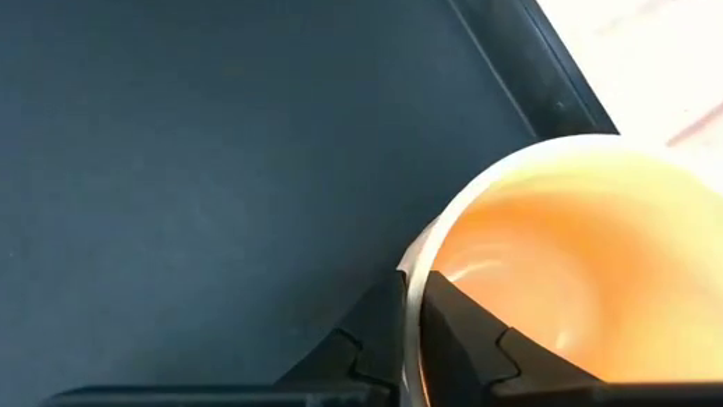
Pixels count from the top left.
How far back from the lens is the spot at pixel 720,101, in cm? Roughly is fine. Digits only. 23
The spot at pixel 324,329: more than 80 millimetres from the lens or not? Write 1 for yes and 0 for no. 1
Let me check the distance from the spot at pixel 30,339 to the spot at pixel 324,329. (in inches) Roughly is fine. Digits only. 4
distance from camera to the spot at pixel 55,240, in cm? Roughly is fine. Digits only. 16
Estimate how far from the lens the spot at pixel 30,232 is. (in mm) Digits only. 161
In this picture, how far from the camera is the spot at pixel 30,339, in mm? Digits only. 155
